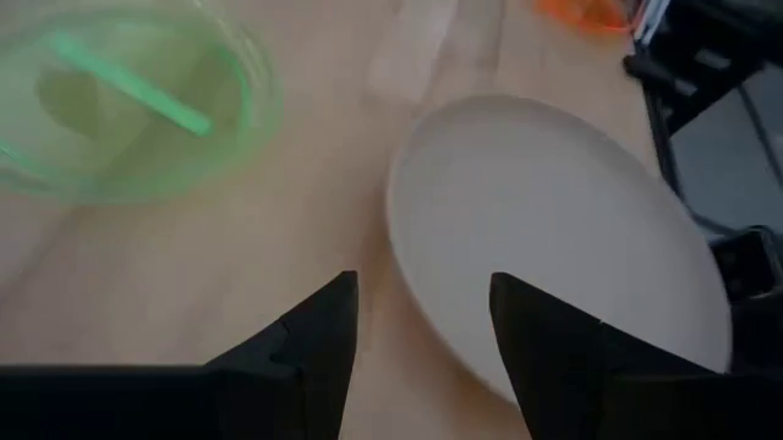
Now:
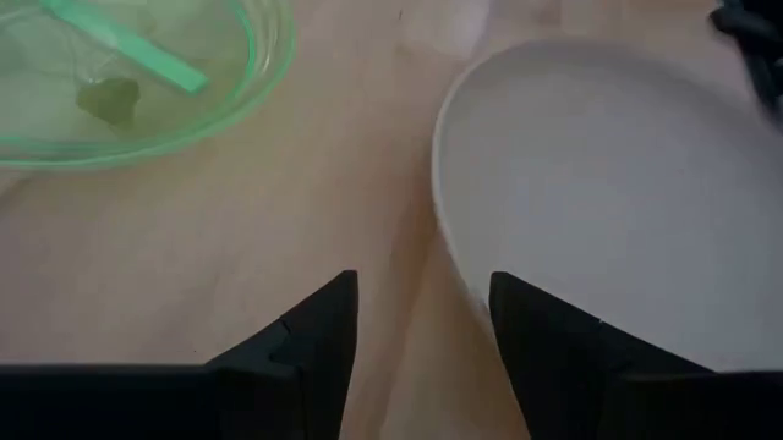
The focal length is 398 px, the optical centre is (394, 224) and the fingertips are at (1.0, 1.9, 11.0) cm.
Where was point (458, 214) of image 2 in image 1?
[405, 238]
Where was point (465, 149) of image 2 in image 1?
[413, 183]
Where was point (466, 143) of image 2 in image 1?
[414, 178]
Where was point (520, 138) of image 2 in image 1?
[457, 172]
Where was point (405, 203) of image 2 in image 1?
[365, 229]
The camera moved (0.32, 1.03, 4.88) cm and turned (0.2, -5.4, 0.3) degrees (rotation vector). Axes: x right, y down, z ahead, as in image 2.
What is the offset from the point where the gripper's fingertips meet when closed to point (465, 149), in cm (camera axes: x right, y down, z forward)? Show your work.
In image 1: (413, 183)
Lens distortion: small
Corrected for the turn = (413, 183) rotated by (-0.2, 5.4, -0.3) degrees = (451, 184)
Shift in y = 184 − 149 = 35 px
Pixels from centre = 184 − 224 = -40 px
Depth = (focal length × move down − pixels from centre × move ahead) ÷ shift = (398 × 1.03 − (-40) × 4.88) ÷ 35 = (409.94 − (-195.2)) ÷ 35 = 605.14 ÷ 35 = 17.3 cm
Right of the camera = (x − centre x) × depth ÷ focal length = (465 − 394) × 17.3 ÷ 398 = 3.1 cm
Down from the camera = (y − centre y) × depth ÷ focal length = (149 − 224) × 17.3 ÷ 398 = -3.3 cm
From the fingertips = (right, down, depth) − fingertips = (3.1, -3.3, 17.3) − (1.0, 1.9, 11.0) = (2.1, -5.2, 6.3) cm
Between the fingers? no
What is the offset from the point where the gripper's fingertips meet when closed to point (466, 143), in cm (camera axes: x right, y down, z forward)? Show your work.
In image 1: (414, 178)
Lens distortion: small
Corrected for the turn = (414, 178) rotated by (-0.2, 5.4, -0.3) degrees = (452, 179)
Shift in y = 179 − 143 = 36 px
Pixels from centre = 179 − 224 = -45 px
Depth = (focal length × move down − pixels from centre × move ahead) ÷ shift = (398 × 1.03 − (-45) × 4.88) ÷ 36 = (409.94 − (-219.6)) ÷ 36 = 629.54 ÷ 36 = 17.5 cm
Right of the camera = (x − centre x) × depth ÷ focal length = (466 − 394) × 17.5 ÷ 398 = 3.2 cm
Down from the camera = (y − centre y) × depth ÷ focal length = (143 − 224) × 17.5 ÷ 398 = -3.6 cm
From the fingertips = (right, down, depth) − fingertips = (3.2, -3.6, 17.5) − (1.0, 1.9, 11.0) = (2.2, -5.5, 6.5) cm
Between the fingers? no
